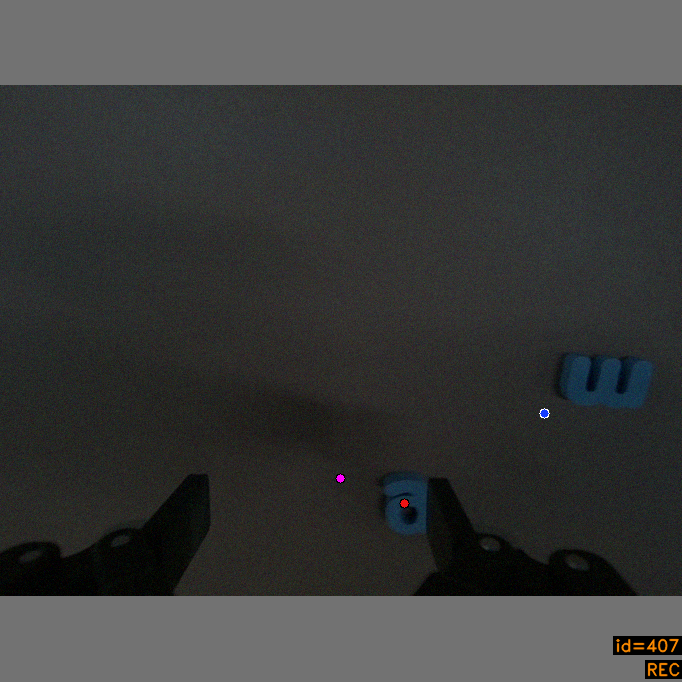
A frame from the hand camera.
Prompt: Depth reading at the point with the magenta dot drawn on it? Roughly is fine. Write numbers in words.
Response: eight inches

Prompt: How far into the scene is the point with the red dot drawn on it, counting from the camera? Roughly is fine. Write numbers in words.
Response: eight inches

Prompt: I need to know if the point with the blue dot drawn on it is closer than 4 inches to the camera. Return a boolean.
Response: false

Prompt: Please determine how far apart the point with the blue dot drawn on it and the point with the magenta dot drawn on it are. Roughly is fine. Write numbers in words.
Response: four inches

